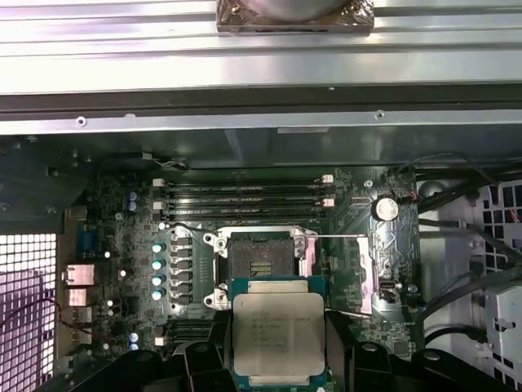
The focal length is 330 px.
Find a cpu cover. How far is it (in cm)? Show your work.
Pixel: (238, 15)
Endpoints: (218, 16), (373, 16)
Span in the image = 373 − 218 = 155 px
True span ≈ 15.5 cm
Depth = focal length × true span ÷ span in the image = 330 × 15.5 ÷ 155 = 33.0 cm
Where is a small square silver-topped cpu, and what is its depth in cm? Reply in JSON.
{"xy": [278, 327], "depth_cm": 15.4}
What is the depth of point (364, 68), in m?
0.321
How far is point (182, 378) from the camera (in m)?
0.102
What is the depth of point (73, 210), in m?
0.272
